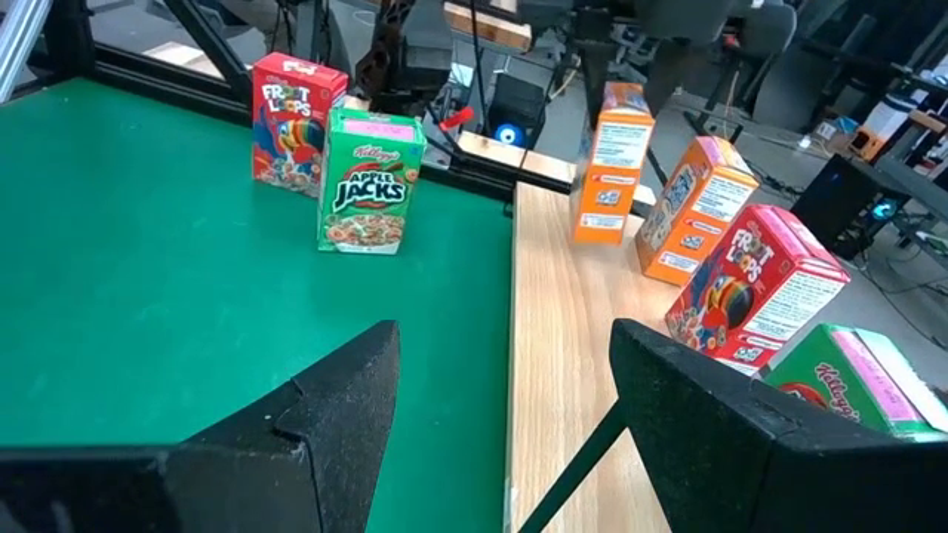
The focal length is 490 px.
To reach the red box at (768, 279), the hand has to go right.
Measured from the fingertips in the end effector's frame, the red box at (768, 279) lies 185 millimeters right, 64 millimeters down and 197 millimeters forward.
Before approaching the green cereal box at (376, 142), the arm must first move 83 millimeters left and 12 millimeters up.
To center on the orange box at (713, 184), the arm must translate right.
